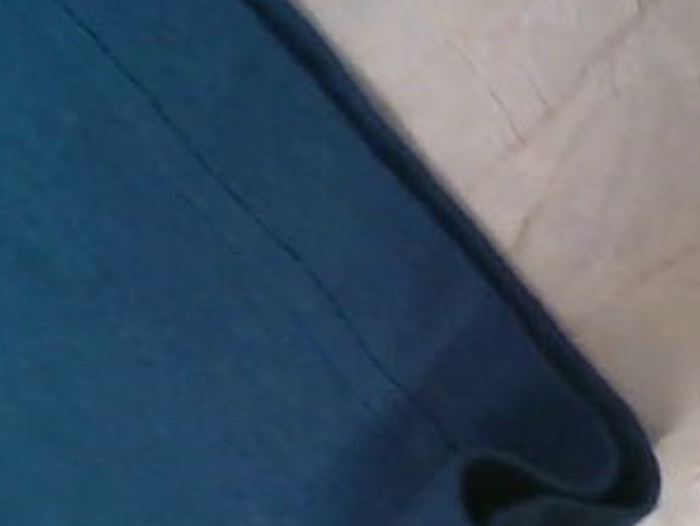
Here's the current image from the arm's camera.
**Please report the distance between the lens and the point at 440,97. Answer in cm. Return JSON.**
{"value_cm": 10.8}

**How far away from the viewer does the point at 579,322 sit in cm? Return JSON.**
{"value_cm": 10.8}

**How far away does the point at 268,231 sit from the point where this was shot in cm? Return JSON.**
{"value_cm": 12.5}

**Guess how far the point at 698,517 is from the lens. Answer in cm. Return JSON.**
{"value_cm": 10.8}

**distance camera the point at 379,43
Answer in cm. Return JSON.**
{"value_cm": 10.9}

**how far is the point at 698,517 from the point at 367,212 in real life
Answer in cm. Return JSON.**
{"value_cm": 5.6}

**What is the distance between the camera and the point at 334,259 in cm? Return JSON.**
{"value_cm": 12.2}

